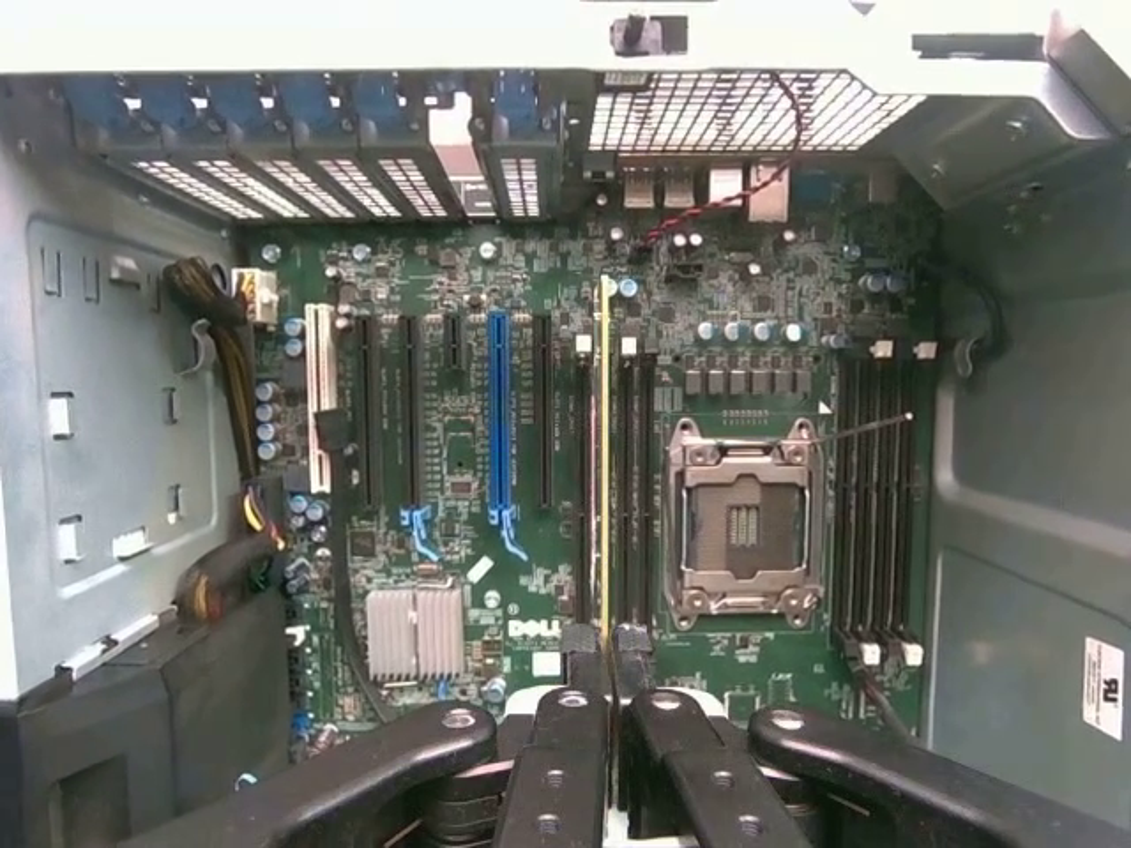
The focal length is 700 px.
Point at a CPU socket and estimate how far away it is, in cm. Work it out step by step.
Position in the image: (744, 522)
Edge pixels: (744, 440), (744, 613)
Span in pixels = 613 - 440 = 173 px
Physical span ≈ 8.4 cm
Depth = focal length × physical span / span in pixels = 700 × 8.4 / 173 = 34.0 cm
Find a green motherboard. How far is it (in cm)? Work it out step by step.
Position in the image: (748, 334)
Edge pixels: (266, 461), (928, 443)
Span in pixels = √((928 - 266)² + (461 - 443)²) = 662 px
Physical span ≈ 31.8 cm
Depth = focal length × physical span / span in pixels = 700 × 31.8 / 662 = 33.6 cm
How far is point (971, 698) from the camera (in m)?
0.308
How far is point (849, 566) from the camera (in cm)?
33.6
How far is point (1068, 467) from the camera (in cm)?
25.3
